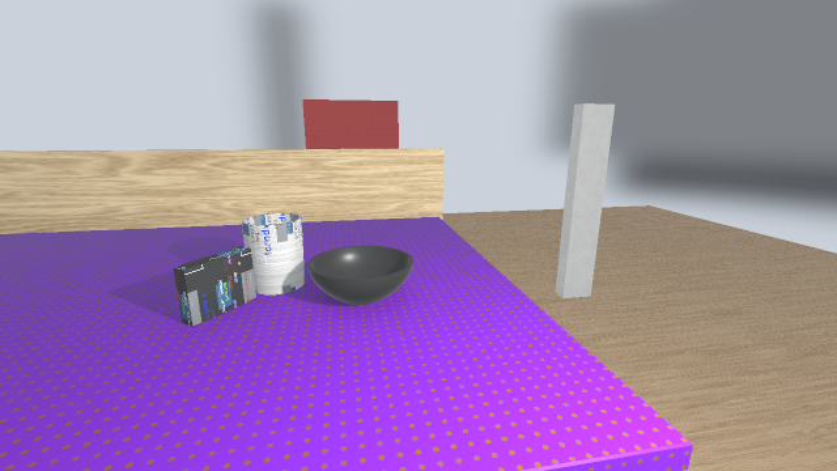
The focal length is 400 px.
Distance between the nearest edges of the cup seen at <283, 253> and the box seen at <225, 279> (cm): 1.1
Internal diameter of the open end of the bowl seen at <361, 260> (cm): 15.3
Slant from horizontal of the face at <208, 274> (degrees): 90
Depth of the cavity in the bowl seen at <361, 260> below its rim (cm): 5.8
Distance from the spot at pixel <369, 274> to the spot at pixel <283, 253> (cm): 14.5
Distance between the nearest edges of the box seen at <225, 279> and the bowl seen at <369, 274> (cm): 8.5
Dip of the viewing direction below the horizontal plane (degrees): 15
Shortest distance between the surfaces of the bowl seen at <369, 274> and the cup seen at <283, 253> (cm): 3.1
